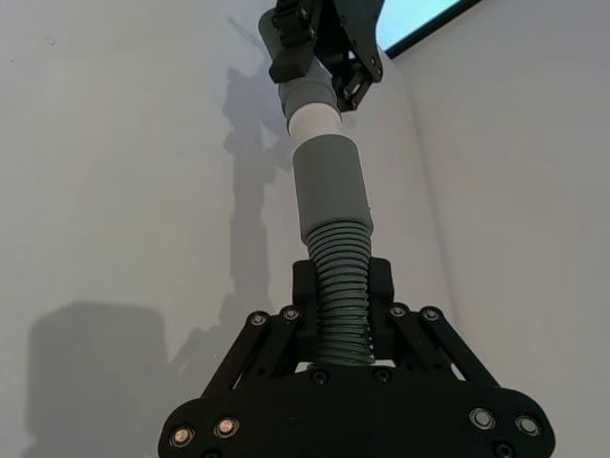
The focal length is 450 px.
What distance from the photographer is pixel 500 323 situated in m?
0.538

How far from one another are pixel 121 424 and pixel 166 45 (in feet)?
0.822

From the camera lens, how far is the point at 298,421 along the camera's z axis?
0.111 metres

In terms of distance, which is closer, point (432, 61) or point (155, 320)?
point (155, 320)

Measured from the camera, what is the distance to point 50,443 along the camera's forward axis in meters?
0.167

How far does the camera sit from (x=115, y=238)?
8.91 inches

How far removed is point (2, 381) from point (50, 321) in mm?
27

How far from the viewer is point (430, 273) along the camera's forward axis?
54.7 cm

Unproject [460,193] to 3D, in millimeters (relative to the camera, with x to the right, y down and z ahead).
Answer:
(232, -53, 651)

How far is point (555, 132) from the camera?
1.912ft

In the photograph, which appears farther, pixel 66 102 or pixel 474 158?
pixel 474 158

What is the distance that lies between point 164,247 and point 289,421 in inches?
6.23

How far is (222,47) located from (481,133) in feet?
1.488

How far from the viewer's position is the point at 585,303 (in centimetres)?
48.1

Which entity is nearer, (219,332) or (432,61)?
(219,332)

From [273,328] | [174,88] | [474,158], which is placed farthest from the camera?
[474,158]

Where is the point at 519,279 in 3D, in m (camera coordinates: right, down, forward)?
(0.268, 0.063, 0.543)

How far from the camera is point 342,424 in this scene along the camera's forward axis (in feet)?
0.358

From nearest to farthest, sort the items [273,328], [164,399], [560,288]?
[273,328] → [164,399] → [560,288]

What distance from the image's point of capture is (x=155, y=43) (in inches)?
12.31

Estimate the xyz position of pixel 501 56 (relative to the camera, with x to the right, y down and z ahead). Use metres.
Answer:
(0.316, -0.278, 0.691)

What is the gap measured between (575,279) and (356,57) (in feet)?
1.355

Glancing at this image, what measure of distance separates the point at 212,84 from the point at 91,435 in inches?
9.69
